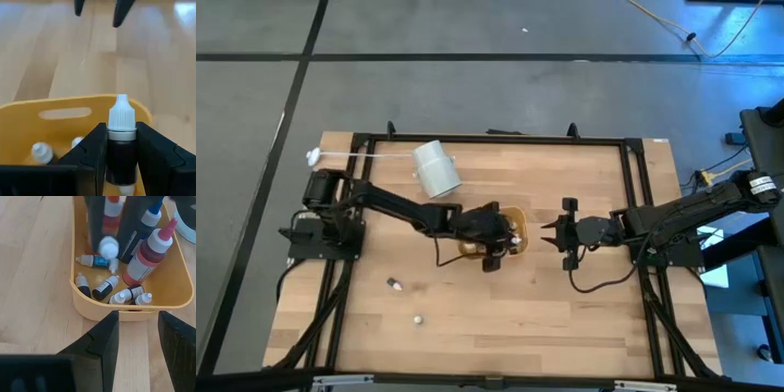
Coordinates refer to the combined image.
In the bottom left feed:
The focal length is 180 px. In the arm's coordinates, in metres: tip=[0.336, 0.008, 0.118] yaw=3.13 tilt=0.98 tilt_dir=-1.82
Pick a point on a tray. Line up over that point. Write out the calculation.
Tray: at (166, 299)
Going straight down, the gripper lands at: (94, 365)
Gap right in the image ≈ 0.088 m
Gap up in the image ≈ 0.088 m
Image right, in the arm's axes = (cos(yaw), sin(yaw)) = (cos(3.13), sin(3.13)) = (-1.000, 0.012)
Image up, in the arm's axes = (-sin(yaw), cos(yaw)) = (-0.012, -1.000)
Move = gap right × image right + gap up × image up = 0.088 × (-1.000, 0.012) + 0.088 × (-0.012, -1.000) = (-0.089, -0.087) m
Goal = tip + move = (0.336, 0.008) + (-0.089, -0.087) = (0.247, -0.079) m
Distance to move = √((-0.089)² + (-0.087)²) = 0.124 m
Lined up before moving (within 0.02 m)? 0.124 ≥ 0.02, so no
